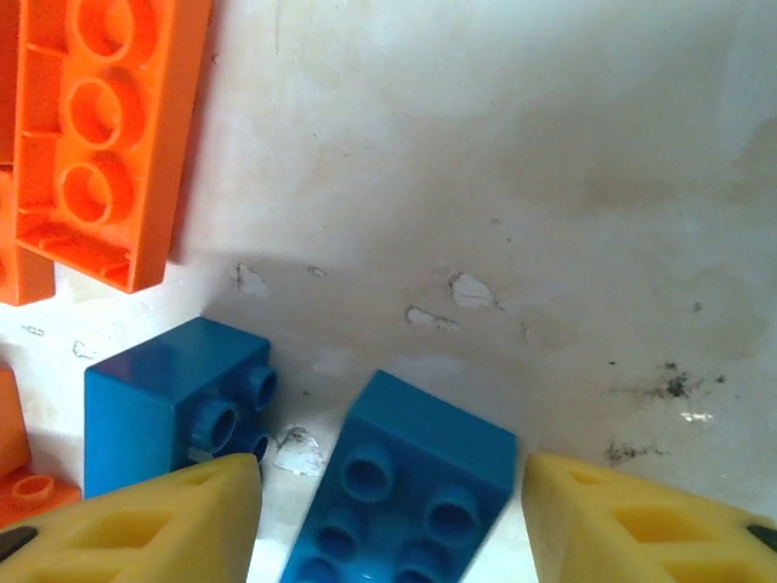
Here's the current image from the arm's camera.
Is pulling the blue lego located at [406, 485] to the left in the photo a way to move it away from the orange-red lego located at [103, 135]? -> No.
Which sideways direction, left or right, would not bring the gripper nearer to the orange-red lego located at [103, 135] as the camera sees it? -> Right.
